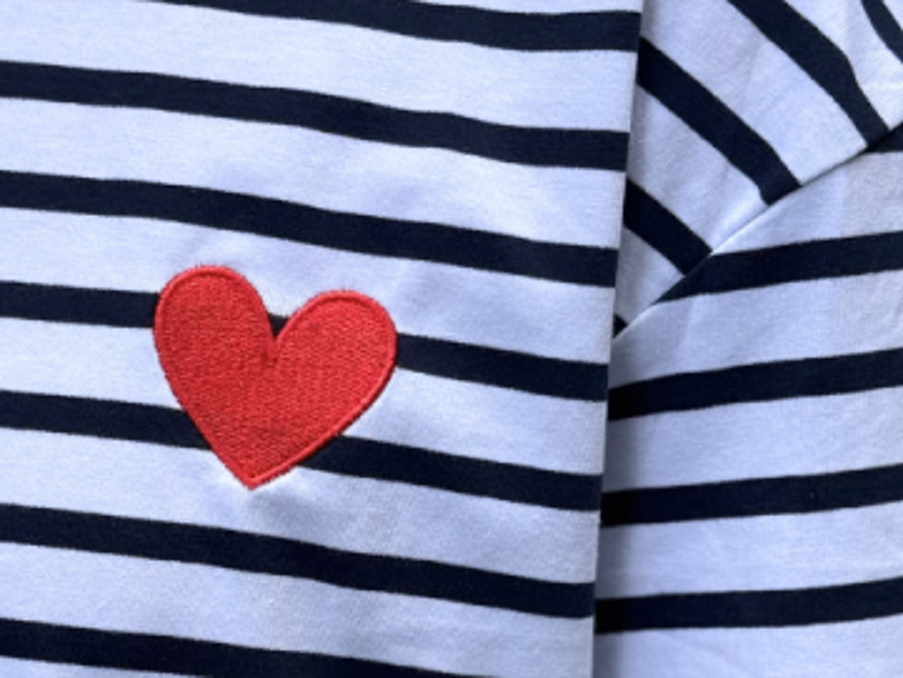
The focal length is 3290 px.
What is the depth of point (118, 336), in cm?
87.0
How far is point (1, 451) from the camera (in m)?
0.87
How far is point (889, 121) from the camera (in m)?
0.86
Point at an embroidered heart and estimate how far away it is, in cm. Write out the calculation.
Pixel: (268, 371)
Edge pixels: (158, 346), (381, 391)
Apparent size = √((381 - 158)² + (391 - 346)²) = 227 px
Actual size ≈ 6.0 cm
Depth = focal length · actual size / apparent size = 3290 · 6.0 / 227 = 87.0 cm
